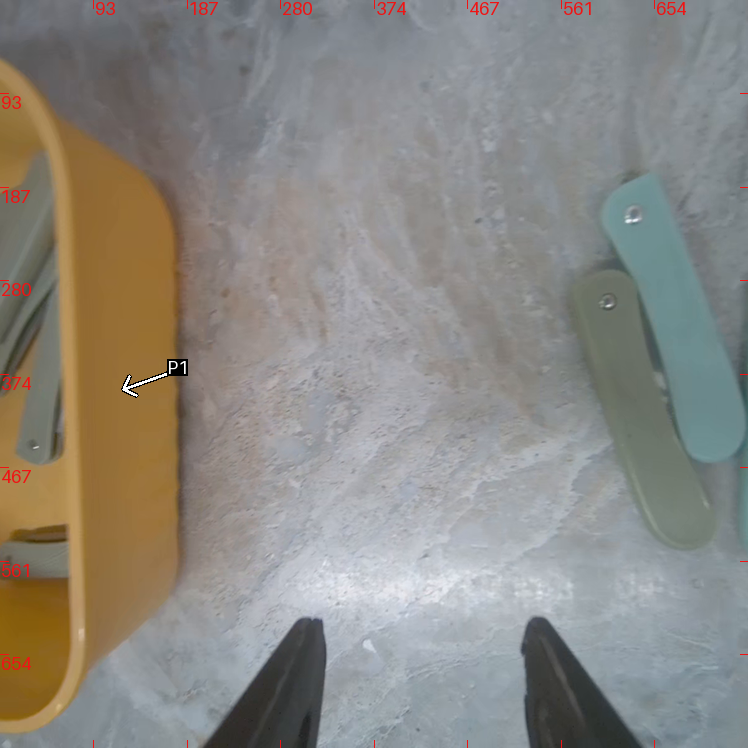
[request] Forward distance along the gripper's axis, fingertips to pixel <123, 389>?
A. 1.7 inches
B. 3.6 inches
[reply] B. 3.6 inches
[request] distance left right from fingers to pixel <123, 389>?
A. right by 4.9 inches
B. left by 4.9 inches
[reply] B. left by 4.9 inches
